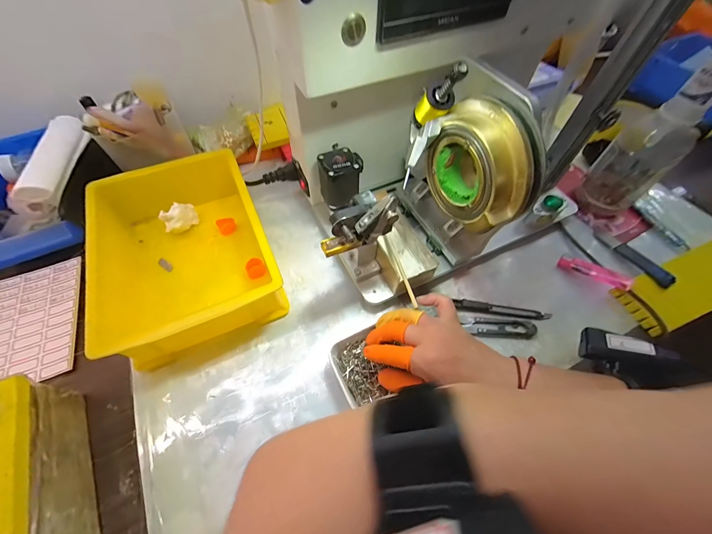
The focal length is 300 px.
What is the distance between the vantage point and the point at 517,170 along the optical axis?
0.25 m

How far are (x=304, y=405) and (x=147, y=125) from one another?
403 mm

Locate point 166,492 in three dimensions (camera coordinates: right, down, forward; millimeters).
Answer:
(-171, 204, 271)

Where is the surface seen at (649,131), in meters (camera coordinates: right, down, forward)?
(0.360, -0.167, 0.368)

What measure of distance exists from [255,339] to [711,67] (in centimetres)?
56.6

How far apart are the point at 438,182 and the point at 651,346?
247mm

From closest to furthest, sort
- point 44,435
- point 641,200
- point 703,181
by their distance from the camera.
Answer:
point 44,435 < point 641,200 < point 703,181

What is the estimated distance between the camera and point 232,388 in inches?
12.51

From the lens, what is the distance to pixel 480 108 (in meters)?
0.25

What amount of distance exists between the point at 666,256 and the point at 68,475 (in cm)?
72.5

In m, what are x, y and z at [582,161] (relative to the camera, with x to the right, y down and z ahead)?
(0.383, -0.179, 0.508)

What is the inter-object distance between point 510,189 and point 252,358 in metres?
0.31

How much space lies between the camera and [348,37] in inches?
9.45

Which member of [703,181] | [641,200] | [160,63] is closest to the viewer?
[641,200]

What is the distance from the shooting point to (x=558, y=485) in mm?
94

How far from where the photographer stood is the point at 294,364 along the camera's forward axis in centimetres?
33.2

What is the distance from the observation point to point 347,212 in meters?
0.27

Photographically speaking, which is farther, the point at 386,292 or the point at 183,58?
the point at 183,58

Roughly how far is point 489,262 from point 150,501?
442 millimetres

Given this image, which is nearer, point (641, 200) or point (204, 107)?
point (641, 200)

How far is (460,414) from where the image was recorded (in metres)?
0.12

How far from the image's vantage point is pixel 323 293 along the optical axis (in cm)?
37.8

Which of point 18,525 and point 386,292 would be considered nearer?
point 18,525
